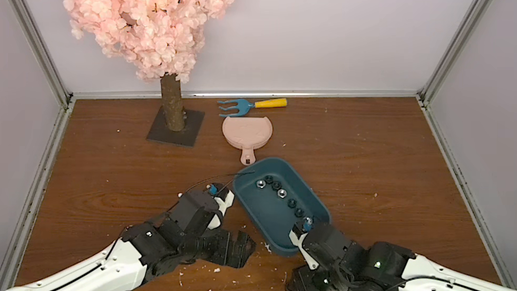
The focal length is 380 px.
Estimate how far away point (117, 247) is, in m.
0.560
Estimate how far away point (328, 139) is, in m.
1.123
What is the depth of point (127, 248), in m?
0.565
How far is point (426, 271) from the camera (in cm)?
53.3
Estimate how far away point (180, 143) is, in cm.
112.4
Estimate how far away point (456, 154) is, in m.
1.135
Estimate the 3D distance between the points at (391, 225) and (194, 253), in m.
0.553
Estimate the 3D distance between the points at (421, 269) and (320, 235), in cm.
14.9
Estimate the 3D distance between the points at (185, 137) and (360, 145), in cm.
51.1
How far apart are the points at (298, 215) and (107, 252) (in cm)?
54.2
